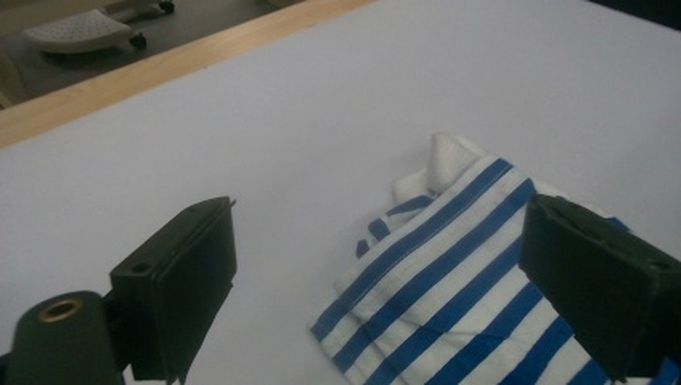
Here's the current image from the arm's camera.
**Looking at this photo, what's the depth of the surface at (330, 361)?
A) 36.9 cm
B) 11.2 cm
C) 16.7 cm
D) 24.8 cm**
C

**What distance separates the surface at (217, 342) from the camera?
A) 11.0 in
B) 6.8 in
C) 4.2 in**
B

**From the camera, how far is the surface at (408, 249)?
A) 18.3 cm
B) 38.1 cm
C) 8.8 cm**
A

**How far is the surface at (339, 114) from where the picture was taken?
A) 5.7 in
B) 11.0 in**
B

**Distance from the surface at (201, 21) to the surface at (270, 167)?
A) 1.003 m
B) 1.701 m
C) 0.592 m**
B

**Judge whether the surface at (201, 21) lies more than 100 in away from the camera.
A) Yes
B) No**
B

